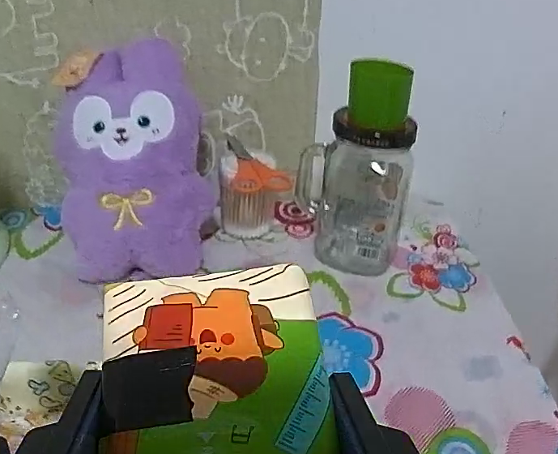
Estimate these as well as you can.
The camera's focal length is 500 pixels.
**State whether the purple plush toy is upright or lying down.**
The purple plush toy is upright.

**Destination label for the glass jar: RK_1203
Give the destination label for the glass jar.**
RK_1203

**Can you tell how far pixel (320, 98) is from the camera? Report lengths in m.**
0.516 metres

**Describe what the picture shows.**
A table with a floral cloth holds a purple plush toy, a container with orange-handled scissors and a clear glass jar with a handle, with a colorful cartoon-printed pack in front between dark gripper fingers.

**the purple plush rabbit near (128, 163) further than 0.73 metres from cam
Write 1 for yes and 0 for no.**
0

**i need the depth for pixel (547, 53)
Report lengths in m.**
0.505 metres

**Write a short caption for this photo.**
A plush toy and a glass jar share a flowery tabletop with a cartoon-printed pack.

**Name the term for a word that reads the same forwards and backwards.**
Such a word is called a palindrome.

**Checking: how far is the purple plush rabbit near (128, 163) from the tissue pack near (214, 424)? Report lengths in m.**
0.344 metres

